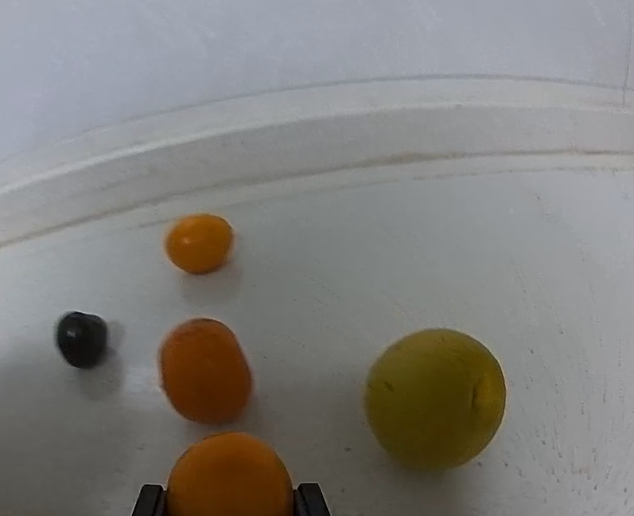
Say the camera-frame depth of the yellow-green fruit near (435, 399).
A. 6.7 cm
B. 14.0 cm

B

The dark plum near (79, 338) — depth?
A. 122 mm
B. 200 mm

B

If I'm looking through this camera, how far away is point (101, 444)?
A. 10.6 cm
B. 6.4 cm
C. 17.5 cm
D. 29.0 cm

C

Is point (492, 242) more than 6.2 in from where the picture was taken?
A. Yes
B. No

A

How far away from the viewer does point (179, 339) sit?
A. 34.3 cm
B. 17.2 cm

B

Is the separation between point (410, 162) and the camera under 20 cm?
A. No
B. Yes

A

